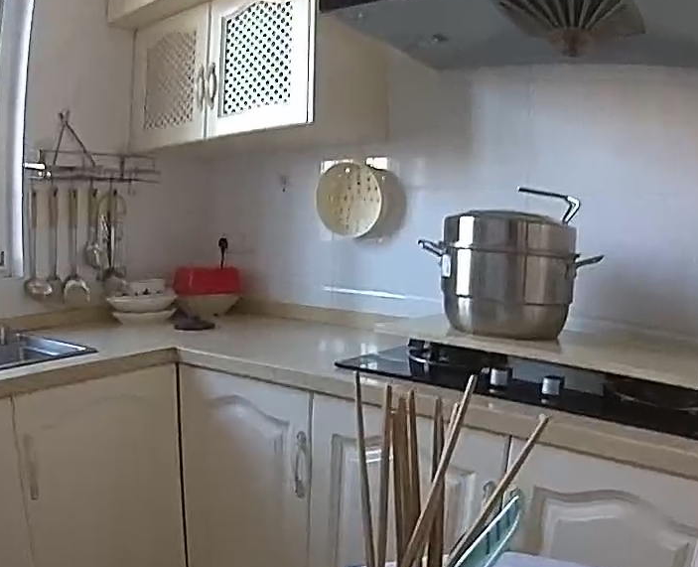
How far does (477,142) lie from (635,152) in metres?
0.416

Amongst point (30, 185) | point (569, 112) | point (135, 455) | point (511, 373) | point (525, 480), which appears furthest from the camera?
point (30, 185)

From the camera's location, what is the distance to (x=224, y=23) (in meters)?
1.627

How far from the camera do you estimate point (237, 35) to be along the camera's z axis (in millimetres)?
1596

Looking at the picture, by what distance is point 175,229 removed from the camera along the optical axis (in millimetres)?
2040

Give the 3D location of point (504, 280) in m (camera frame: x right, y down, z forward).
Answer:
(0.300, -0.013, 1.160)

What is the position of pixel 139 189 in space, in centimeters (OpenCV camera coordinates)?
(-67.6, -33.0, 192.4)

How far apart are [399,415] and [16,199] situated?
1571 millimetres

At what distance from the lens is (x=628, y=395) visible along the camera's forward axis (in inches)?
41.79

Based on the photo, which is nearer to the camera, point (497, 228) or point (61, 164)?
point (497, 228)

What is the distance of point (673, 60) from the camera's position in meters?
1.216

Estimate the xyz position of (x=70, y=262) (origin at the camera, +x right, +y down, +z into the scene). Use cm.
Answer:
(-84.0, -9.1, 173.9)

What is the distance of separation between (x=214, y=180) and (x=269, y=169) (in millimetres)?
251

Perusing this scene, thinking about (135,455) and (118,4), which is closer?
(135,455)

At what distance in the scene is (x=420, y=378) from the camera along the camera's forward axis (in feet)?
3.715

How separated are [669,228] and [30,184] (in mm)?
1694

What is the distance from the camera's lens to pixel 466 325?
120.8 centimetres

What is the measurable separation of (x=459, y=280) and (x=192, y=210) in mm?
1193

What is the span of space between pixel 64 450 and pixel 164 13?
1337mm

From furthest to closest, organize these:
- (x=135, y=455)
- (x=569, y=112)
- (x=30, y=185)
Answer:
(x=30, y=185), (x=569, y=112), (x=135, y=455)

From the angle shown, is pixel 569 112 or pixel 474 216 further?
pixel 569 112

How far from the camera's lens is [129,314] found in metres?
1.739

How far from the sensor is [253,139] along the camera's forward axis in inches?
68.04
